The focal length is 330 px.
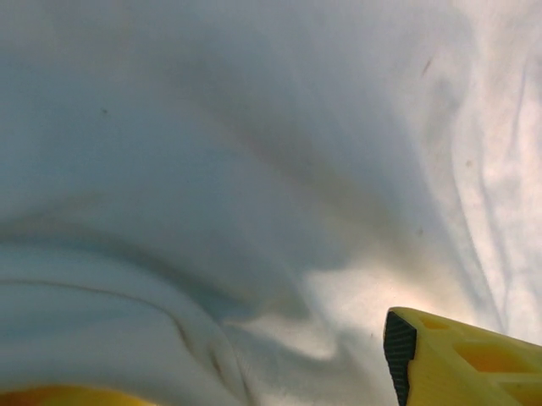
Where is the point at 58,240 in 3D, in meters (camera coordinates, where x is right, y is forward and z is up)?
(-0.054, 0.083, -0.010)

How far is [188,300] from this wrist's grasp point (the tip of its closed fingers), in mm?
27

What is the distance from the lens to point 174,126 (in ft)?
0.27

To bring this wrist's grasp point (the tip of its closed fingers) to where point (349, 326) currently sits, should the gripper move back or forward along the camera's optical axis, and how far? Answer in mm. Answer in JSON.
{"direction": "forward", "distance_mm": 23}

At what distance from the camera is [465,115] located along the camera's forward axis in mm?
113

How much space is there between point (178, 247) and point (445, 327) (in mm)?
71

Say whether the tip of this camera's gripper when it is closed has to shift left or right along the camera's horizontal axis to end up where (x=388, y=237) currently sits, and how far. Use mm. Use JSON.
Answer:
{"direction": "right", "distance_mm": 39}

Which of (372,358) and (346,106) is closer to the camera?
(346,106)

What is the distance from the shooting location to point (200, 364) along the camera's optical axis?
9.9 cm

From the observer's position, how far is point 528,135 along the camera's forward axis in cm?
12.5

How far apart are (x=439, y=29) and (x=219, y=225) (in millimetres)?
94

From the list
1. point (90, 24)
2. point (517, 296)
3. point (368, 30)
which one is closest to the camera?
point (90, 24)

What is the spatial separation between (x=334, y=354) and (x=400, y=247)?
0.04m

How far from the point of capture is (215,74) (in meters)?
0.09

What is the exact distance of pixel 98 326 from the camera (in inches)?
3.01

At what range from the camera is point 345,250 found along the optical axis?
4.39 inches

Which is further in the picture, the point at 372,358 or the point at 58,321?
the point at 372,358

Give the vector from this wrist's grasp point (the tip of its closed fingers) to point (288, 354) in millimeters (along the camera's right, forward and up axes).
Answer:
(5, 18, -17)

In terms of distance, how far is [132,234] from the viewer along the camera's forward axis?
3.50 inches

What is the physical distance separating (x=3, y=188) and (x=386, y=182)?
0.339 feet

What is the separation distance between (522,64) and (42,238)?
6.49 inches

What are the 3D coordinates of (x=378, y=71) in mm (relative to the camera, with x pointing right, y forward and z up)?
(32, 99, 40)

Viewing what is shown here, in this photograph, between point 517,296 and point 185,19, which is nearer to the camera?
point 185,19

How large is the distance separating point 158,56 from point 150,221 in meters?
0.04

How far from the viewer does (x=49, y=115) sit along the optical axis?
0.07 meters

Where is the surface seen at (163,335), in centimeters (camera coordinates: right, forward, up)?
(-2.9, 8.9, -3.6)

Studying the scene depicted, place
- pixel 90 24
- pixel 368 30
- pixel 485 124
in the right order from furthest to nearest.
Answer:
1. pixel 485 124
2. pixel 368 30
3. pixel 90 24
